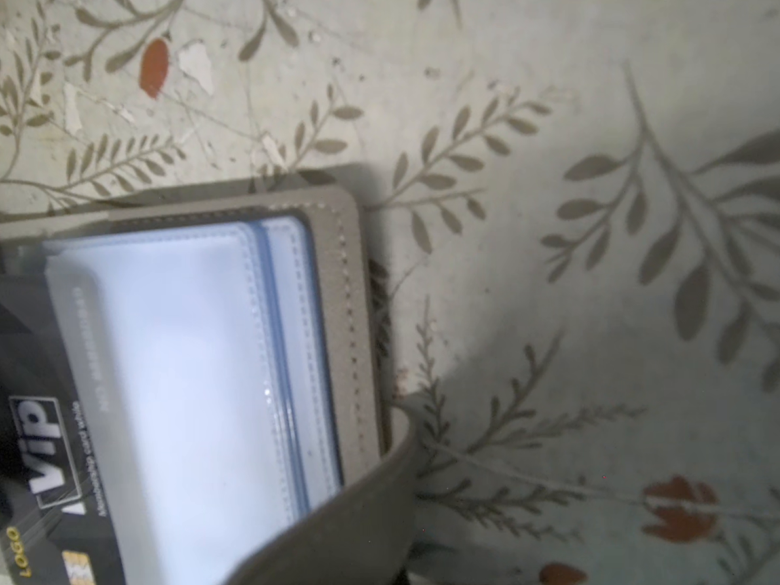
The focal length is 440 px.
**Question:** If the credit card at x=35, y=435 were pushed directly toward the centre of the photo, which way would it move in the image, left or right?
**Answer:** Right.

**Question:** Which way, right or left, is the correct direction to pan the camera to centre the credit card at x=35, y=435?
**Answer:** Left.

